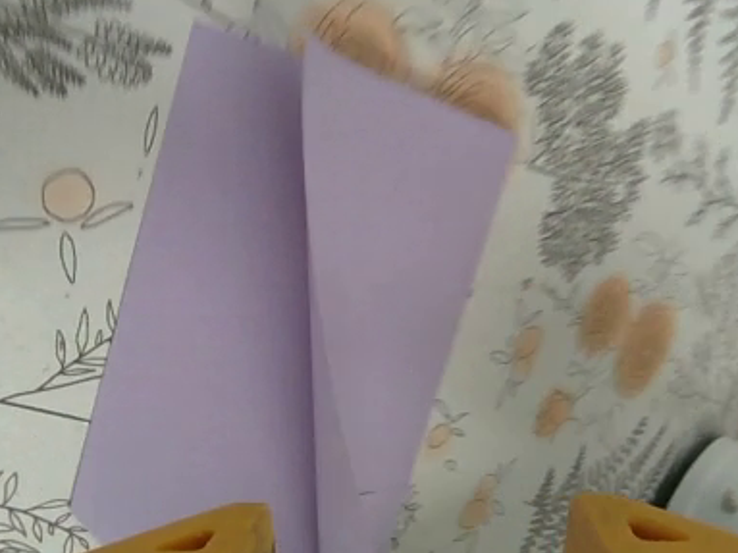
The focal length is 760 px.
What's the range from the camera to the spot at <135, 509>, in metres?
0.17 m
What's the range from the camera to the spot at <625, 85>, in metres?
0.23 m
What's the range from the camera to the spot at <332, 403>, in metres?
0.19 m
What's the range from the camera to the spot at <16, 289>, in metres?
0.13 m
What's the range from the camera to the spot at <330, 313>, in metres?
0.18 m
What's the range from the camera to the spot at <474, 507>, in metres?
0.25 m
